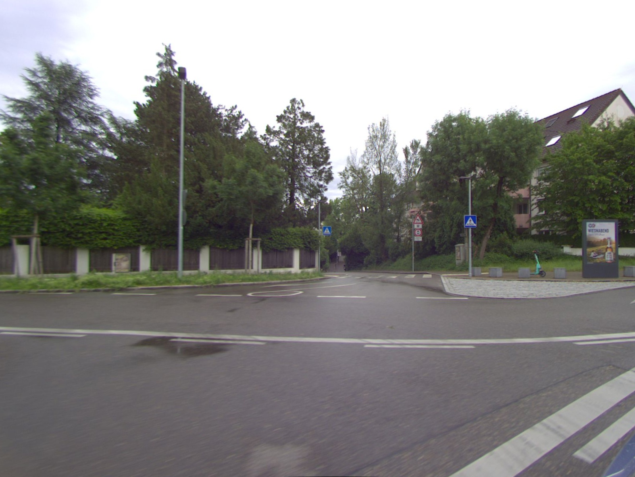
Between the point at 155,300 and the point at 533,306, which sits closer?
the point at 533,306

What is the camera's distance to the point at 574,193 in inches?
1072

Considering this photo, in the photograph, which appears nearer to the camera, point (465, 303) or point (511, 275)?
point (465, 303)

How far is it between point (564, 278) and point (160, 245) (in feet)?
65.2

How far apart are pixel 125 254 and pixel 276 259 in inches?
324

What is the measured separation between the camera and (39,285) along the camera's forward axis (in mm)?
13918

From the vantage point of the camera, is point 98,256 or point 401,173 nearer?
point 98,256

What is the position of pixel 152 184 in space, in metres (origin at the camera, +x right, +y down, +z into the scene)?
(-8.82, -2.78, 21.44)

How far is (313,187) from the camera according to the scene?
2766 centimetres

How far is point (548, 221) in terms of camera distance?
27039 millimetres

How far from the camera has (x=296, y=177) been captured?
27.6 meters

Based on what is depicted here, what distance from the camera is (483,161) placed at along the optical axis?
2346 centimetres

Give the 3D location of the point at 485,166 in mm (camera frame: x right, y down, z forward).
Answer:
(10463, -4318, 24020)

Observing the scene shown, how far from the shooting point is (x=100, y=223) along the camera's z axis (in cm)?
2012

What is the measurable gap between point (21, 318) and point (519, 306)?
420 inches

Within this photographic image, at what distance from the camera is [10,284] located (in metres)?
14.0

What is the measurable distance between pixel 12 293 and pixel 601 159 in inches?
1426

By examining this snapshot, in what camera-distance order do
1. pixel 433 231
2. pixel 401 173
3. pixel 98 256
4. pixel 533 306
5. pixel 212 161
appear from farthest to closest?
pixel 401 173, pixel 433 231, pixel 212 161, pixel 98 256, pixel 533 306

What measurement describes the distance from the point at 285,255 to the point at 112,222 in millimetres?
9628

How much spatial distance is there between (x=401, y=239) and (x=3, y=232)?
34311 mm

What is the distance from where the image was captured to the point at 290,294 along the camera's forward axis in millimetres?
12449

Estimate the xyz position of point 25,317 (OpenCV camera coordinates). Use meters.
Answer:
(-5.96, 1.54, 8.36)

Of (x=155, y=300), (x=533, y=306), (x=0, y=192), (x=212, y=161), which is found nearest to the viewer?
(x=533, y=306)
